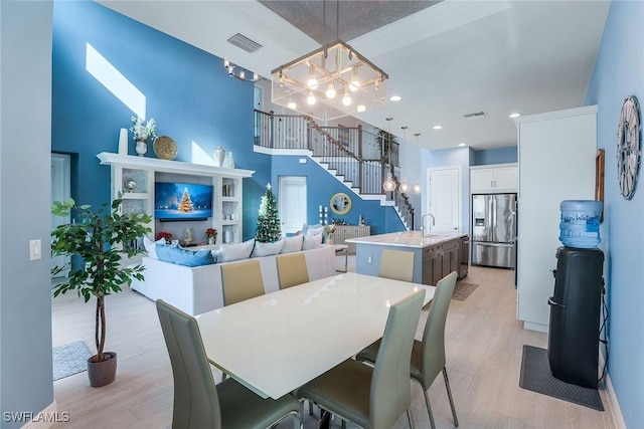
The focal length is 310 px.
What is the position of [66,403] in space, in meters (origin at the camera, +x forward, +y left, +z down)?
(2.21, 1.83, 1.36)

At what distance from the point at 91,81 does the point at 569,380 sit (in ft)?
26.5

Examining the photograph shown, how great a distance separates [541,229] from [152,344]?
438 cm

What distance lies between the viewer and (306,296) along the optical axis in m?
2.37

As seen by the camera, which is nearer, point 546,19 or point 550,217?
point 546,19

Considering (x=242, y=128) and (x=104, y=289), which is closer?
(x=104, y=289)

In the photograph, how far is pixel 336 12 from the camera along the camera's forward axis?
106 inches

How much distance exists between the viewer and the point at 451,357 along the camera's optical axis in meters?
2.91

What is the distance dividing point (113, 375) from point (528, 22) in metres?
4.46

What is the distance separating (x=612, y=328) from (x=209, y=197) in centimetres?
736

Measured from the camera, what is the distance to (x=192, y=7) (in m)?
2.42

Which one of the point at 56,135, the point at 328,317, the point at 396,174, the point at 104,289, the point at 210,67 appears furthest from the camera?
the point at 396,174

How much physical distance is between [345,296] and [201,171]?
5.80 meters

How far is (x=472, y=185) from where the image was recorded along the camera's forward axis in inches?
291

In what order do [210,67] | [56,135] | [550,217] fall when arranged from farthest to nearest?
[210,67] > [56,135] > [550,217]

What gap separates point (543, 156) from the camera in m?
3.43

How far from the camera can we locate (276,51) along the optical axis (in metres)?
3.12

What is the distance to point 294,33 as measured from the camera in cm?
295

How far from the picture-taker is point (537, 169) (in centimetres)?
347

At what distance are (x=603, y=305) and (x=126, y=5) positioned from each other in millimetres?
4511

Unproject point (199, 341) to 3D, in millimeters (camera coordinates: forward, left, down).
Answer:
(1214, 482, 500)

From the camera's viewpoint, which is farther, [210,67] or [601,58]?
[210,67]

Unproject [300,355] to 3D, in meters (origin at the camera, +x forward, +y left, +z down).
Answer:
(1.42, 0.10, 0.65)
